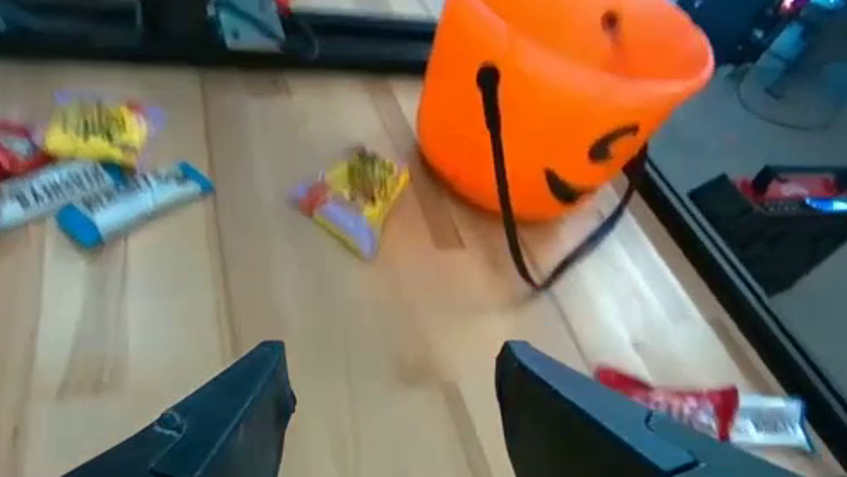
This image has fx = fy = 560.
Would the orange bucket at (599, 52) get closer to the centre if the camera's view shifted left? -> no
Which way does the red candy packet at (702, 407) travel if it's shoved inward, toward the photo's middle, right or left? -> left
